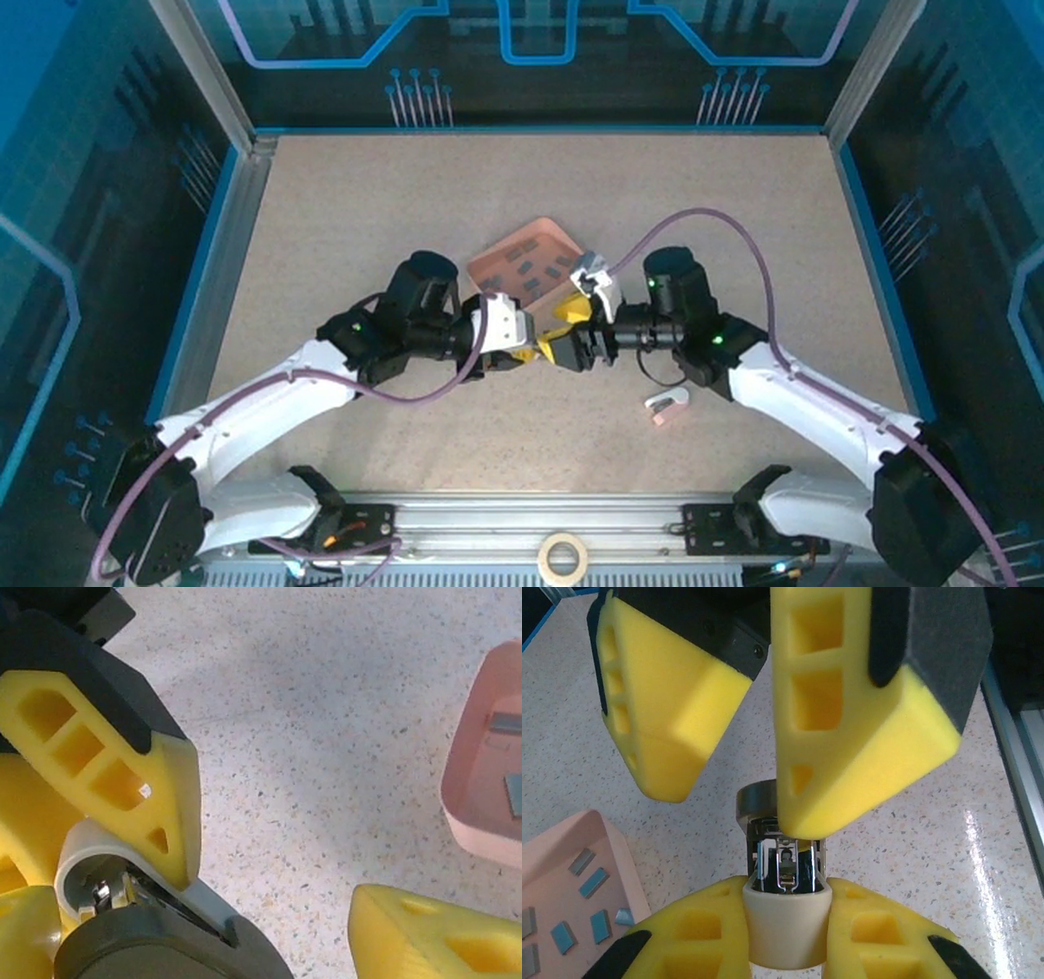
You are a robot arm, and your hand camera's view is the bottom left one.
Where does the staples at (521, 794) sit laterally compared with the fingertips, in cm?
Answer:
right: 17.7
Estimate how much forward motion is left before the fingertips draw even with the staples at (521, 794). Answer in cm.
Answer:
15.3
